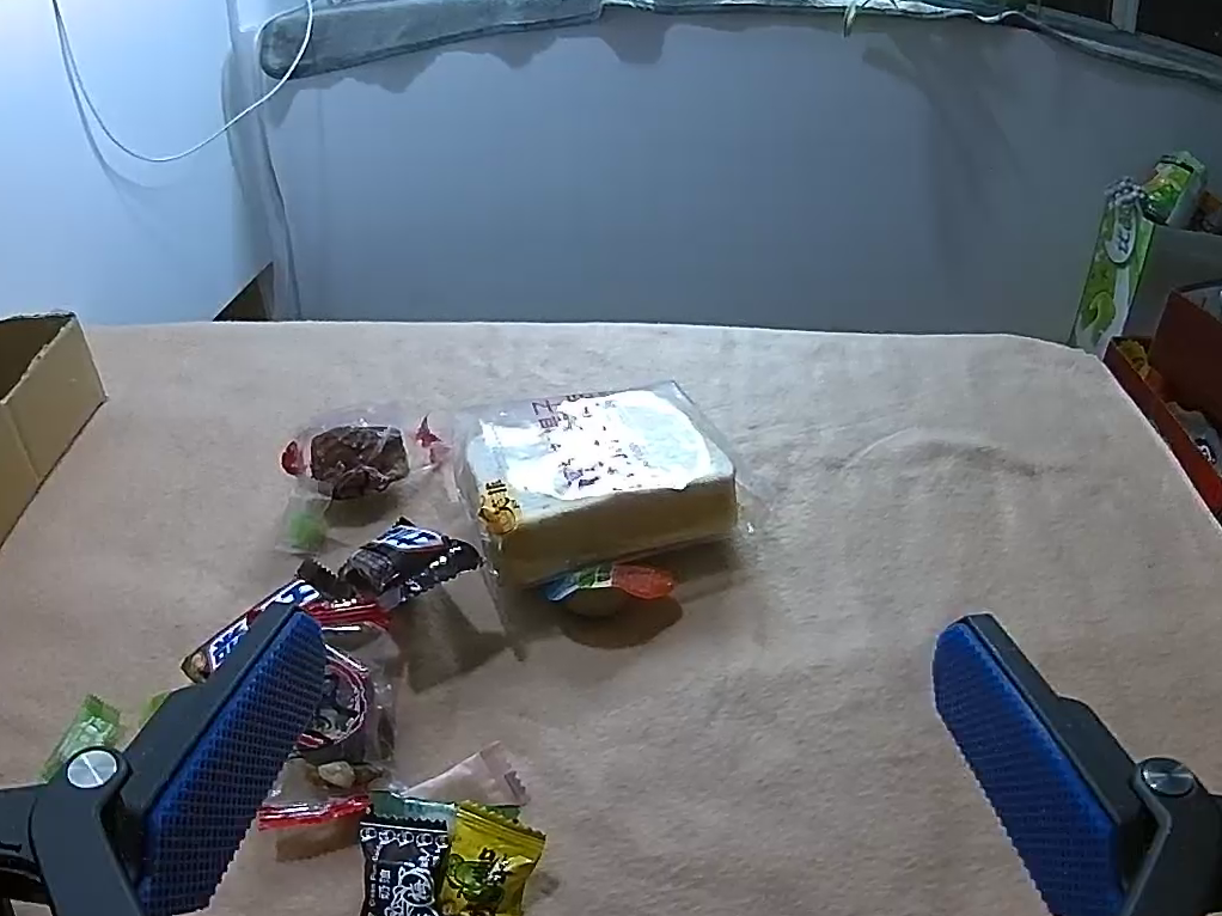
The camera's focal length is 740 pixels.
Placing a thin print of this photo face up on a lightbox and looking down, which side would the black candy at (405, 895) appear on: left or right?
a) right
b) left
b
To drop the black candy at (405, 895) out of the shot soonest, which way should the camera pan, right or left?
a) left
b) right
b
